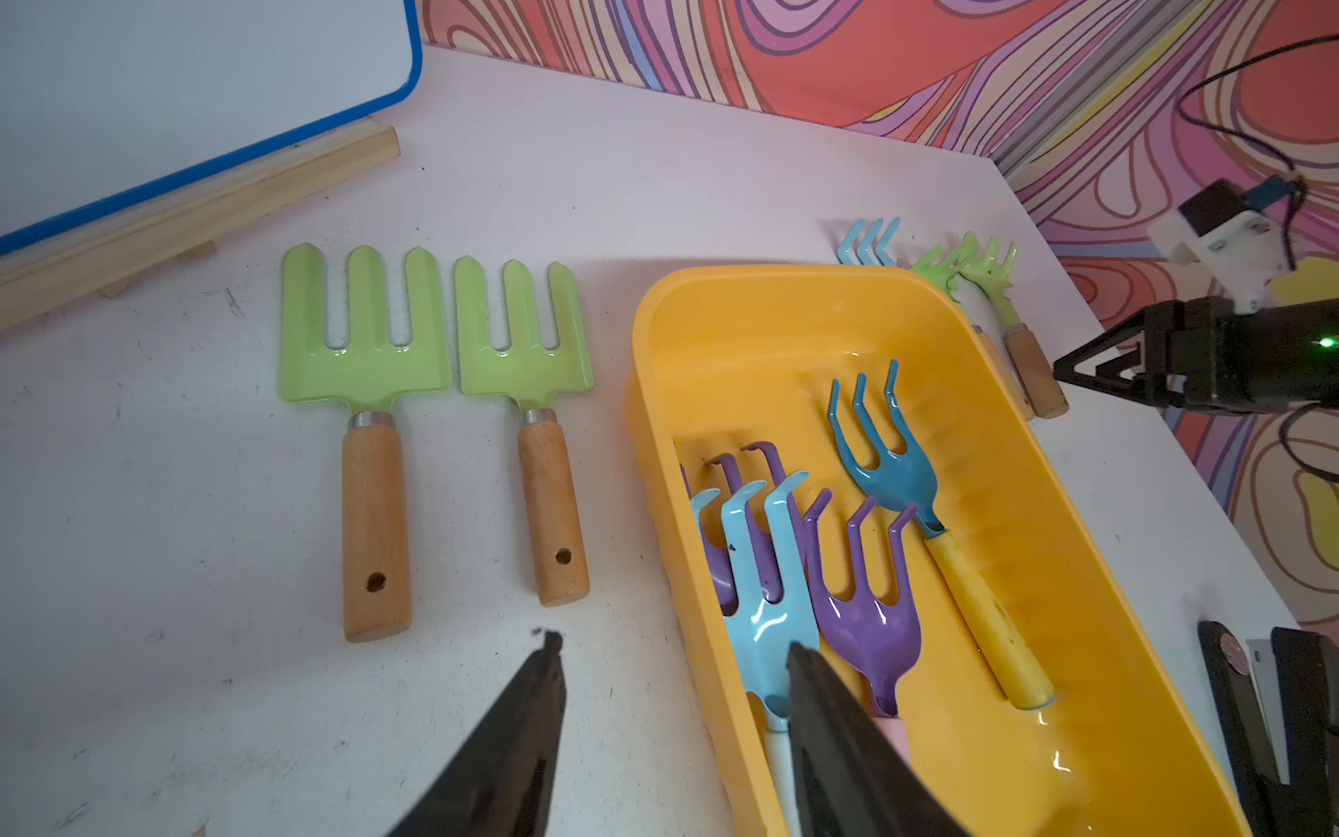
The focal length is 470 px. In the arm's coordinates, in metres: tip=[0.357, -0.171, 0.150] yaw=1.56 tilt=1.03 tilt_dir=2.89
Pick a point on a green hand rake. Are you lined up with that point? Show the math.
Green hand rake: at (365, 373)
Where the gripper would land if lowered vertically: (559, 687)
Error right in the picture ≈ -0.107 m
Error up in the picture ≈ 0.123 m
Picture right, in the arm's axes = (cos(yaw), sin(yaw)) = (cos(1.56), sin(1.56)) = (0.011, 1.000)
Picture up, in the arm's axes = (-sin(yaw), cos(yaw)) = (-1.000, 0.011)
Move = error right · picture right + error up · picture up = -0.107 · (0.011, 1.000) + 0.123 · (-1.000, 0.011) = (-0.124, -0.106) m
Target = tip + move = (0.357, -0.171) + (-0.124, -0.106) = (0.233, -0.277) m
Distance to move = √((-0.124)² + (-0.106)²) = 0.163 m
Lined up (within 0.02 m)? 0.163 ≥ 0.02, so no
